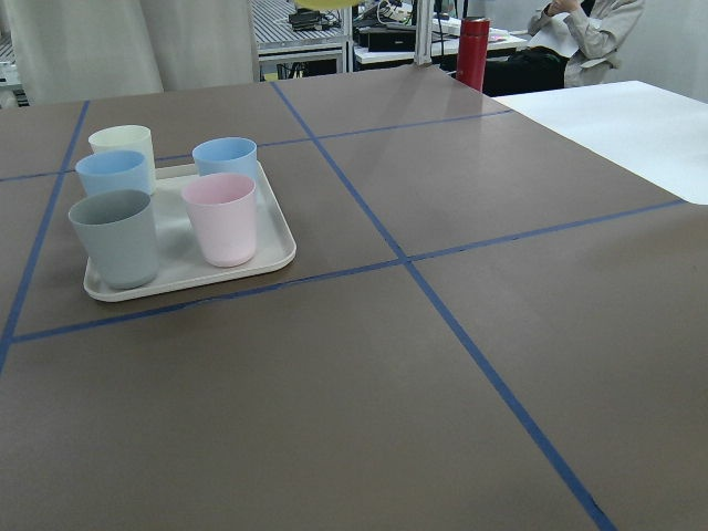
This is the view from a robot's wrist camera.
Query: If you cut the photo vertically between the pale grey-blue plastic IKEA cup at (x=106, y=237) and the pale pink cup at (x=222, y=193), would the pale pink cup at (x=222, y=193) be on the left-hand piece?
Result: no
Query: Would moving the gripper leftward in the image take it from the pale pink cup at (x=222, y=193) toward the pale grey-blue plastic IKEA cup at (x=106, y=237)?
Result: yes
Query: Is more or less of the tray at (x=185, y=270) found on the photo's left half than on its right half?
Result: more
